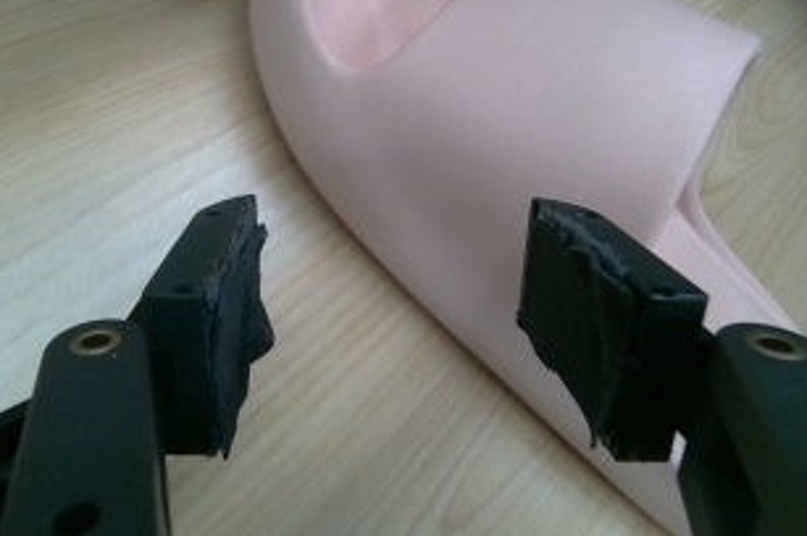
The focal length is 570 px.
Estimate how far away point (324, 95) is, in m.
0.155
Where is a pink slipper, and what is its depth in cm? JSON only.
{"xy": [490, 80], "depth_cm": 14.1}
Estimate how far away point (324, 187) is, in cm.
16.7
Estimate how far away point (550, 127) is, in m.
0.135
